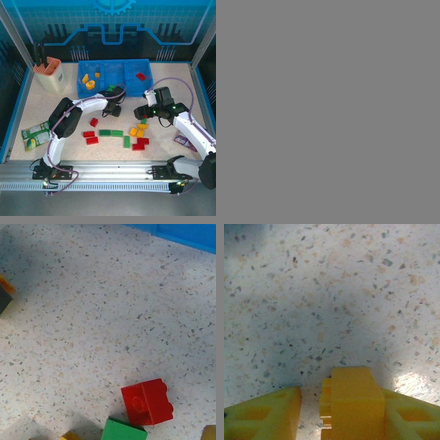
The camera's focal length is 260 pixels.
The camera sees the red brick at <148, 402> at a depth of 8 in.
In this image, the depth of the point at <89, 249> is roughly 10 in.
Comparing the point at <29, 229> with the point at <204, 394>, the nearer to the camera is the point at <204, 394>.
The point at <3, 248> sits 11 in from the camera.
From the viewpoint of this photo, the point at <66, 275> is 10 in away.
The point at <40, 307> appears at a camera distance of 10 in.
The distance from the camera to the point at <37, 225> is 11 in.
